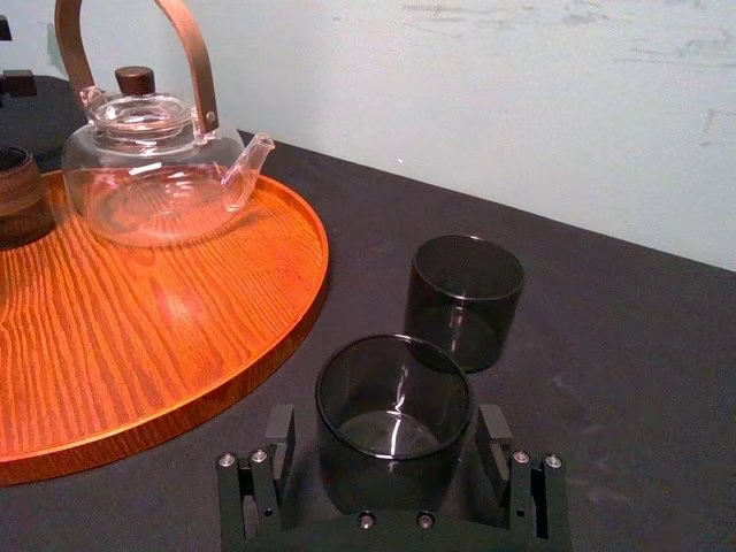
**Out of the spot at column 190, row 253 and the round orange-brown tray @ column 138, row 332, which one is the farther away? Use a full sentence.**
Between the spot at column 190, row 253 and the round orange-brown tray @ column 138, row 332, the one lying at greater depth is the spot at column 190, row 253.

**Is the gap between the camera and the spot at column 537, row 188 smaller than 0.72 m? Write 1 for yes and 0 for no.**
1

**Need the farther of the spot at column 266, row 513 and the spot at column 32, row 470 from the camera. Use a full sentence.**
Of the spot at column 266, row 513 and the spot at column 32, row 470, the one with the larger depth is the spot at column 32, row 470.

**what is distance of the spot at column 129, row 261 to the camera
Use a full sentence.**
Along the camera's viewing axis, the spot at column 129, row 261 is 0.345 m out.

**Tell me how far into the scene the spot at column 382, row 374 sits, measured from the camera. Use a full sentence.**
The spot at column 382, row 374 has a depth from the camera of 0.227 m.

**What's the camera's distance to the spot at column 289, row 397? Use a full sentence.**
In this image, the depth of the spot at column 289, row 397 is roughly 0.252 m.

